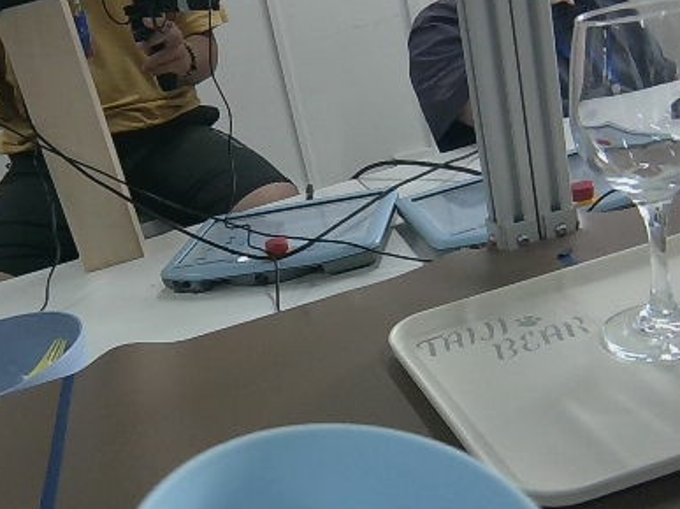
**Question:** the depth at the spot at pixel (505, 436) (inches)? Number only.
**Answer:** 18

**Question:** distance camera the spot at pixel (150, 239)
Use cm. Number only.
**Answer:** 131

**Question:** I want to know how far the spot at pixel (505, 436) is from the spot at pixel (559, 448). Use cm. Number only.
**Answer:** 3

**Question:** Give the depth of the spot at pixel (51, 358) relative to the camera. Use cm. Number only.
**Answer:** 80

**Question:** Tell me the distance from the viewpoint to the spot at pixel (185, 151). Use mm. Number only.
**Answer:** 1494

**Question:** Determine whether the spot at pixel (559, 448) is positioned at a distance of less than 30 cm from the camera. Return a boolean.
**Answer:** False

